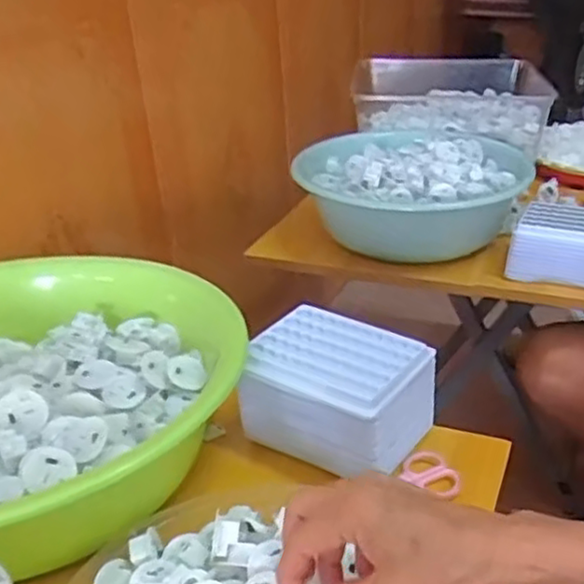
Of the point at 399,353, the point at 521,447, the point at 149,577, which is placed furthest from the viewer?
the point at 521,447

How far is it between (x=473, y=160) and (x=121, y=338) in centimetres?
50.2

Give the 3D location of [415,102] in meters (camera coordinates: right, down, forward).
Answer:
(0.185, -0.278, 1.055)

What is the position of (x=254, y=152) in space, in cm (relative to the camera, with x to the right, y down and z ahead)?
(-6.2, -23.9, 127.0)

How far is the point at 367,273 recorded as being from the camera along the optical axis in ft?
2.833

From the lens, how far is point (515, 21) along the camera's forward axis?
91.20 inches

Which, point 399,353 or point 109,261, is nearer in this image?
point 399,353

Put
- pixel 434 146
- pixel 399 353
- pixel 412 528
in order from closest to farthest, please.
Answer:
pixel 412 528, pixel 399 353, pixel 434 146

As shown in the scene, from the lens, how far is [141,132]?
107.2 centimetres

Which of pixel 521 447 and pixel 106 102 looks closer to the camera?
pixel 106 102

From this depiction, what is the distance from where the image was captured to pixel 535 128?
3.356ft

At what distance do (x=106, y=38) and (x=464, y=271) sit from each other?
0.524m

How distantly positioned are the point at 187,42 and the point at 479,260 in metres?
0.524

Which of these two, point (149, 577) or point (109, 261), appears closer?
point (149, 577)

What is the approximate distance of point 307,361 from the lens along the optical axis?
52.0 cm

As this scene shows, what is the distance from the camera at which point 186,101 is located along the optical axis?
111.3cm

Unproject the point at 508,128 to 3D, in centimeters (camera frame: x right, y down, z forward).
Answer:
(31.8, -23.8, 102.4)

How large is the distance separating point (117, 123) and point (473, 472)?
2.271 ft

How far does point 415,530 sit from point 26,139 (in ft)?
2.327

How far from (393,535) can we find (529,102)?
869 millimetres

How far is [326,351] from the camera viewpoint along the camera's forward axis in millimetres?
532

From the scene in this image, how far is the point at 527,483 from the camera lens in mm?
1073

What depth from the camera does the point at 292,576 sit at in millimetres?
348
